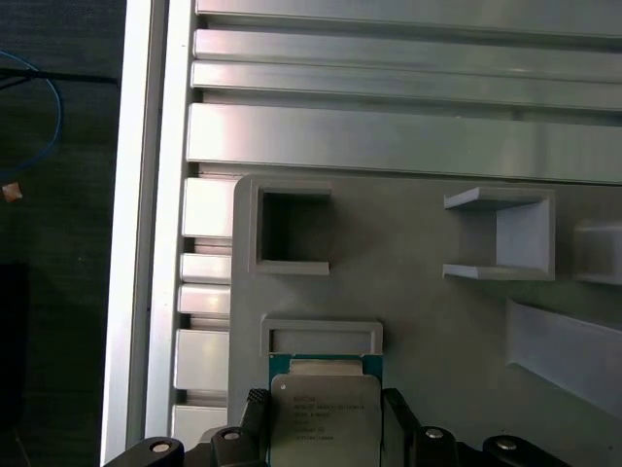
I want the depth gap: how far behind the cpu at (x=323, y=432) is the spot at (x=569, y=51) in mm? Roughly is fine.
=> 67
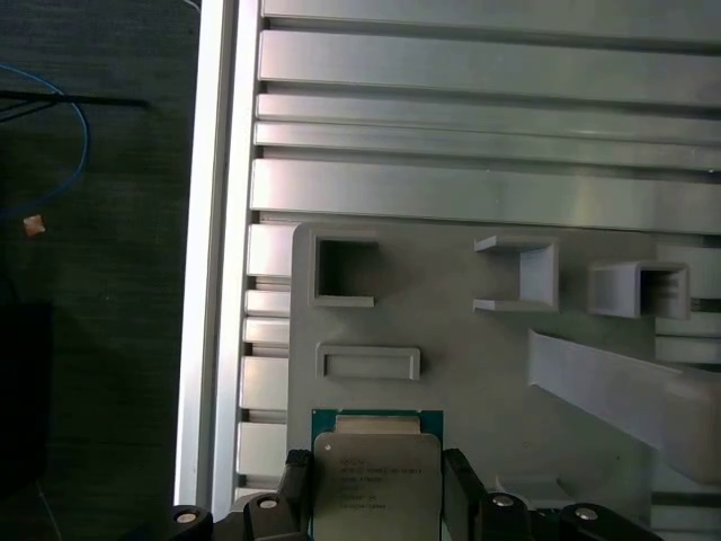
I want the depth gap: how far behind the spot at (x=206, y=484) is the spot at (x=119, y=70) in mm? Roughly is fine.
=> 853
